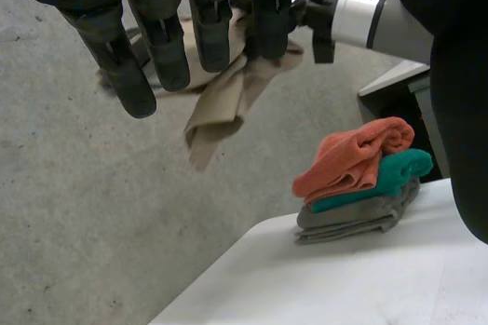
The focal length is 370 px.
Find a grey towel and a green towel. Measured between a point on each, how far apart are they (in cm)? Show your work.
Grey towel: at (381, 216), depth ≈ 60.9 cm
Green towel: at (413, 163), depth ≈ 61.4 cm
Difference in the image plane ≈ 10.5 cm
Depth difference = 61.4 - 60.9 = 0.5 cm
Distance = √(difference in the image plane² + depth difference²) = √(10.5² + 0.5²) = 10.5 cm
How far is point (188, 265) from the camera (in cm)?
81.3
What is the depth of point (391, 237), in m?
0.592
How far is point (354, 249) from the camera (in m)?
0.612
